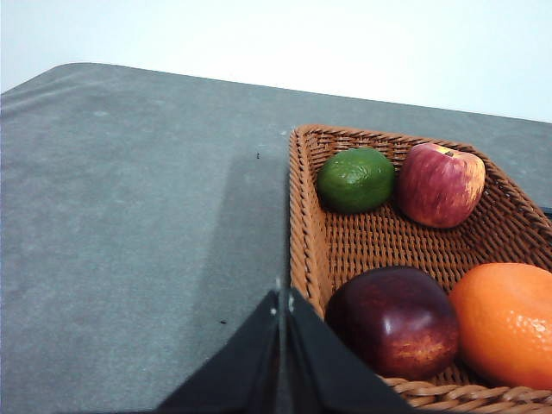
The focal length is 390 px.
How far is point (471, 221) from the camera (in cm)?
36.0
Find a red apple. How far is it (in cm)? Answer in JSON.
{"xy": [441, 184], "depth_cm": 32.4}
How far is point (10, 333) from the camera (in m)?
0.230
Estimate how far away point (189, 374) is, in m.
0.224
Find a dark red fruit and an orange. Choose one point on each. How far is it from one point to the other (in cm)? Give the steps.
Dark red fruit: at (393, 320), depth ≈ 19.0 cm
Orange: at (505, 320), depth ≈ 20.5 cm
Difference in the image plane ≈ 6.2 cm
Depth difference = 20.5 - 19.0 = 1.5 cm
Distance = √(difference in the image plane² + depth difference²) = √(6.2² + 1.5²) = 6.4 cm
